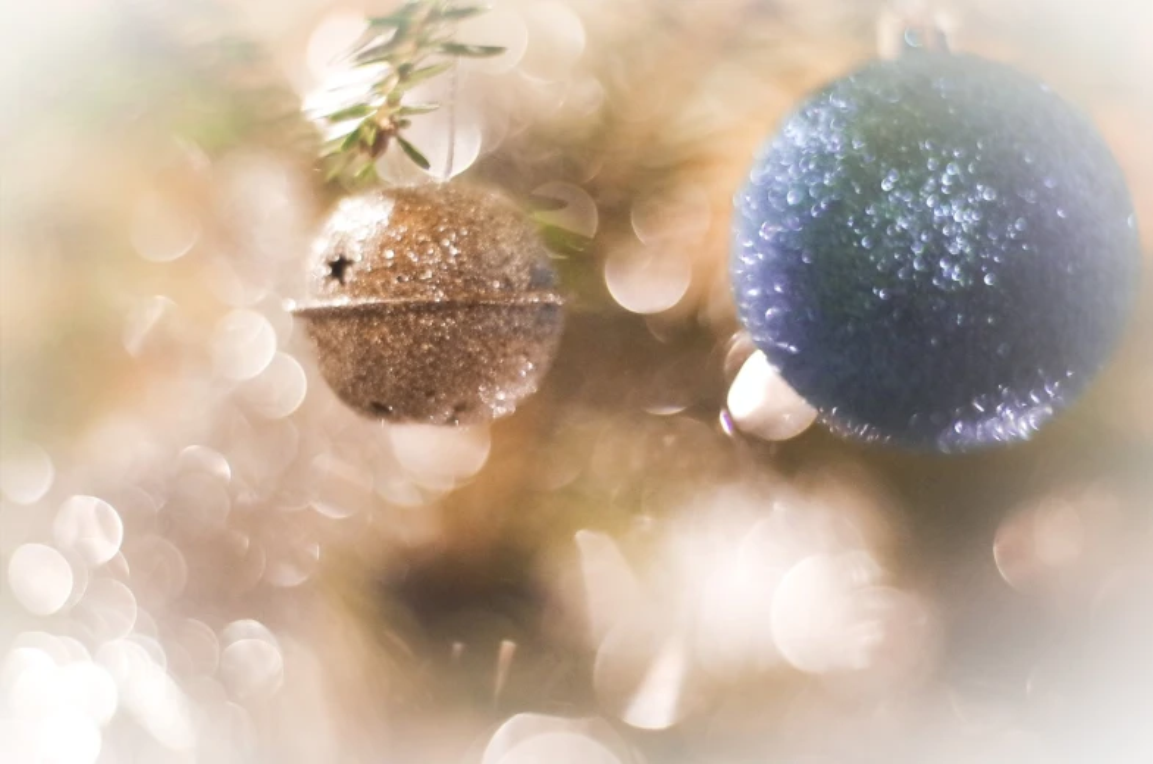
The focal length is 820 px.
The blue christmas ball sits five inches from the camera.
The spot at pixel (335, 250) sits six inches from the camera.
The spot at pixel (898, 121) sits five inches from the camera.
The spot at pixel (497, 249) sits six inches from the camera.
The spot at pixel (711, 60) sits six inches from the camera.
